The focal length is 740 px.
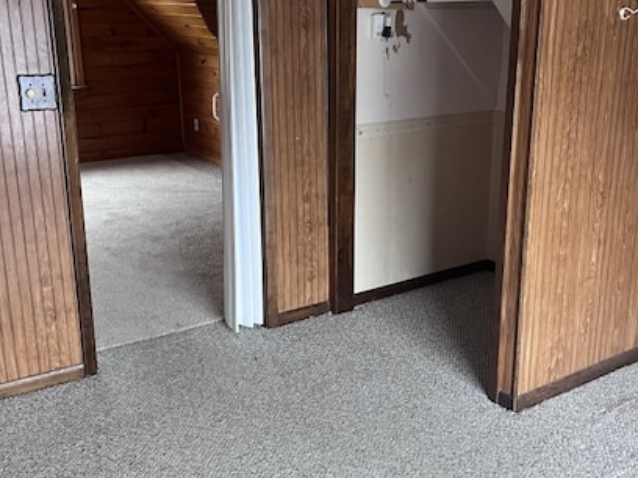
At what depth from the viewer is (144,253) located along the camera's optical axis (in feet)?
14.1

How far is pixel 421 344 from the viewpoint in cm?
311

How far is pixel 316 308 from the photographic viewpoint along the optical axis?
3.40m

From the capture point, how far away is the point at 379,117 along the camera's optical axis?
11.1 ft

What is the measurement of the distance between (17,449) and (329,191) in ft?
5.25

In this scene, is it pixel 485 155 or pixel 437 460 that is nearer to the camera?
pixel 437 460

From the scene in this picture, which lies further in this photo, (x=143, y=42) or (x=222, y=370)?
(x=143, y=42)

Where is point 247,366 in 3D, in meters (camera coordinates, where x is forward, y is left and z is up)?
(2.94, 0.28, -0.50)

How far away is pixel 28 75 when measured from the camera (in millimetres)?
2519

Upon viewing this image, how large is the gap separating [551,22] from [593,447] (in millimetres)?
1352

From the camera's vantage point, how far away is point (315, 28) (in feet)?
10.1

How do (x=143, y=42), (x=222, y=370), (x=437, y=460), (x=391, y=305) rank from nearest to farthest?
(x=437, y=460) < (x=222, y=370) < (x=391, y=305) < (x=143, y=42)

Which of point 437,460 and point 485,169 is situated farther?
point 485,169

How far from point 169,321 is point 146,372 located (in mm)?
503

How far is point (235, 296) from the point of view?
10.6 feet

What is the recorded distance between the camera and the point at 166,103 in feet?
22.7

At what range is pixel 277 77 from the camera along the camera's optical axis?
3.03 meters

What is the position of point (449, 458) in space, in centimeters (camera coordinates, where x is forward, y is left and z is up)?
(231, -41, -69)

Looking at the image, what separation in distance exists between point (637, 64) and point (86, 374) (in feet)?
7.60

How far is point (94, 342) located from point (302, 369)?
81cm

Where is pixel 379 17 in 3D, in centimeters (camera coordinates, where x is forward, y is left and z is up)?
(323, -27, 97)

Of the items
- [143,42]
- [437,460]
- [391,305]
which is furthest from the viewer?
[143,42]

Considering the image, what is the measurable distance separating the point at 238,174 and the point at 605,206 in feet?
4.77
